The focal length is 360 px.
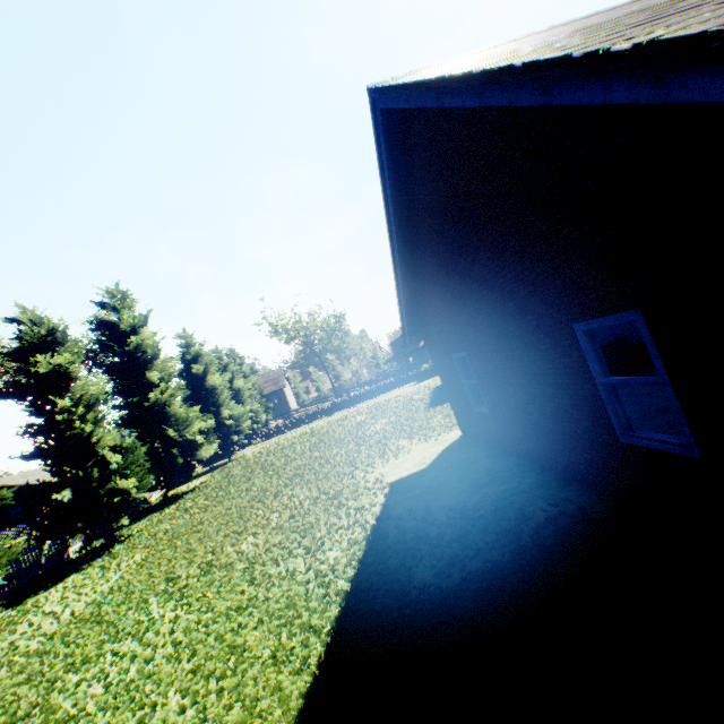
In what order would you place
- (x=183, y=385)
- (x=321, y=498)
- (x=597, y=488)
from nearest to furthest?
(x=597, y=488) < (x=321, y=498) < (x=183, y=385)

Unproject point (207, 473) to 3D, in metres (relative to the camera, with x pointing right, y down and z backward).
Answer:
(-12.18, 8.79, -28.56)

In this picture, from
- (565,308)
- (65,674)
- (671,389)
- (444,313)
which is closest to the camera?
(671,389)

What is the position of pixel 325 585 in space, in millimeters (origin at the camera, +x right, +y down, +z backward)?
(-559, 3399, -5508)

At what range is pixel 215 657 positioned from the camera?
484 cm

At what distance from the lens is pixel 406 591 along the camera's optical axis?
4656 millimetres

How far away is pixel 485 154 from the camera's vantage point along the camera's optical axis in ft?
16.6

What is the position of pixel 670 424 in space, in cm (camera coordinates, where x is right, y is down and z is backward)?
(571, 116, -671)

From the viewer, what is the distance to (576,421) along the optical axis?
211 inches

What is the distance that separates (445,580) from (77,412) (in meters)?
16.4

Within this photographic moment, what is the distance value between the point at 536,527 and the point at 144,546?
522 inches

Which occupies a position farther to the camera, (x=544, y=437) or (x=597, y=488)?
(x=544, y=437)

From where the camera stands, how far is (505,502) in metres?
6.04

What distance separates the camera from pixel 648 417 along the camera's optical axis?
736cm

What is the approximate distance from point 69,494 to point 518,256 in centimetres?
1701

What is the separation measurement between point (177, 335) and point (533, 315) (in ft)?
107

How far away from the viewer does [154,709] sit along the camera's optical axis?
4.33 meters

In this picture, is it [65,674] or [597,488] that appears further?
[65,674]

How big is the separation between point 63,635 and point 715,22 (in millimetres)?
12478

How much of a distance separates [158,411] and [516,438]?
21.4 m

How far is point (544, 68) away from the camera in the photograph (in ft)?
9.57

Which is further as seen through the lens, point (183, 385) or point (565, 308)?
point (183, 385)

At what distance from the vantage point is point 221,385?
3403 cm
